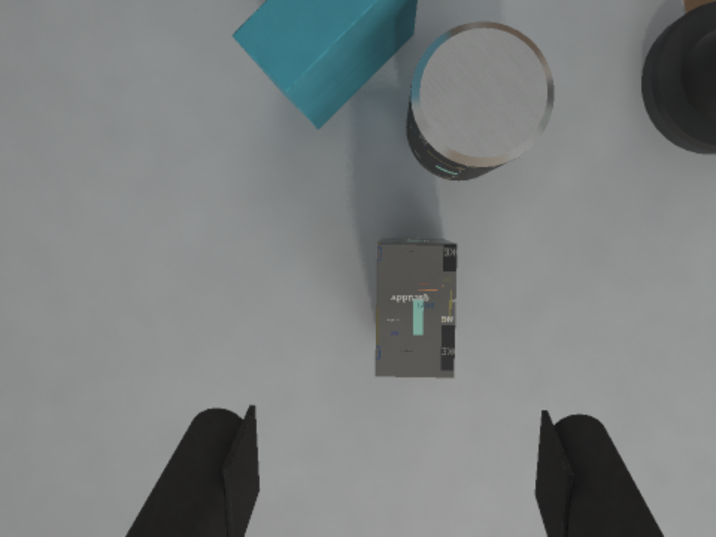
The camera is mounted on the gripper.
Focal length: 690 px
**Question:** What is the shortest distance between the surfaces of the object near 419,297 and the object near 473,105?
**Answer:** 37 millimetres

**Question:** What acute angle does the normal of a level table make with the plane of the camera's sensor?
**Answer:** 85°

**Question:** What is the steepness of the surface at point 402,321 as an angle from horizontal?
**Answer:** 0°

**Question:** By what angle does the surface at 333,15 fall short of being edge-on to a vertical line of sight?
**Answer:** 90°

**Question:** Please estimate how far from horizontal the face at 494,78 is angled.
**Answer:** 0°

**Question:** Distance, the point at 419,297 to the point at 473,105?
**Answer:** 97 millimetres

